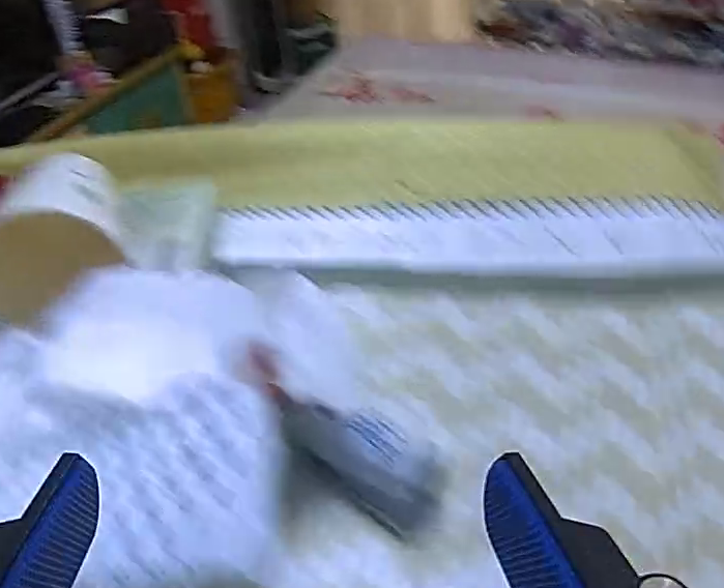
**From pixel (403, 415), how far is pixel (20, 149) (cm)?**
roughly 42.4 centimeters

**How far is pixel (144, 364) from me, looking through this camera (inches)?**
roughly 7.3 inches

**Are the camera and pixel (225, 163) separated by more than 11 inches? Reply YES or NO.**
YES

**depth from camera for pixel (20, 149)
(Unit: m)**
roughly 0.488 meters

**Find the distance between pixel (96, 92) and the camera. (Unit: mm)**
roughly 1763 millimeters

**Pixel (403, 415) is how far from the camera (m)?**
roughly 0.261 meters

